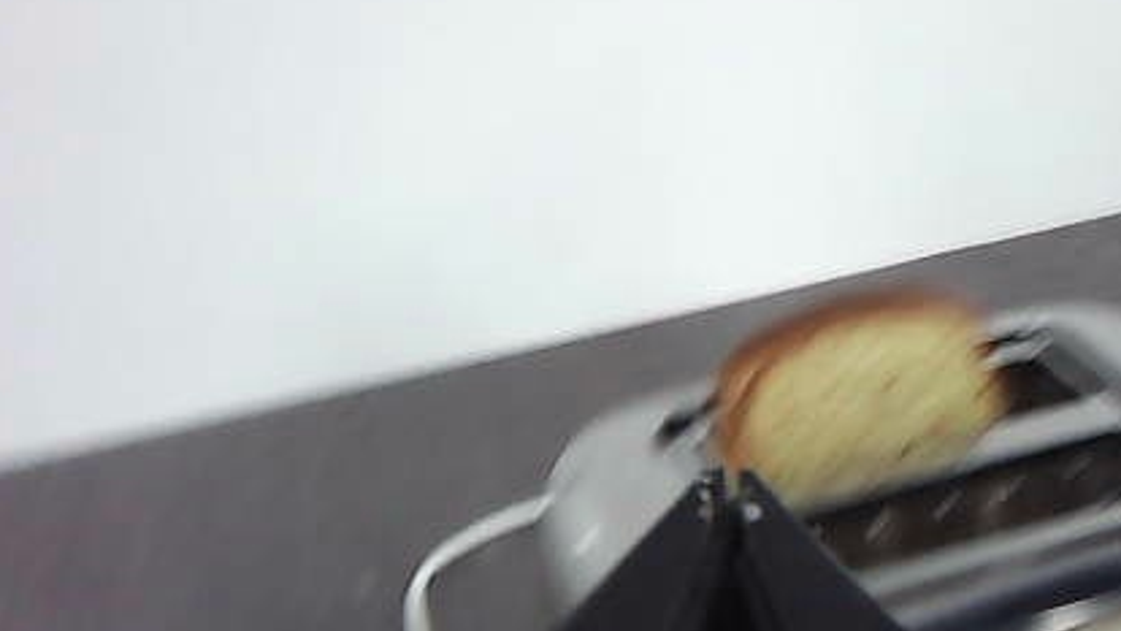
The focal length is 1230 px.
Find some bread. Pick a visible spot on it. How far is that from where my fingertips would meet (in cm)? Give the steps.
Where the fingertips would meet: pixel (726, 512), depth ~ 13.3 cm
Bread: pixel (865, 391), depth ~ 42.4 cm
Ahead = object depth - fingertip depth = 42.4 - 13.3 = 29.1 cm
Right of the fingertips ~ 4.8 cm
Down from the fingertips ~ 1.7 cm
Total distance = sqrt(ahead**2 + right**2 + down**2) = sqrt(29.1**2 + 4.8**2 + 1.7**2) = 29.5 cm
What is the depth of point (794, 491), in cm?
40.5
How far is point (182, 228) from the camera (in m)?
0.729
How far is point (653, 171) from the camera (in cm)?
82.5
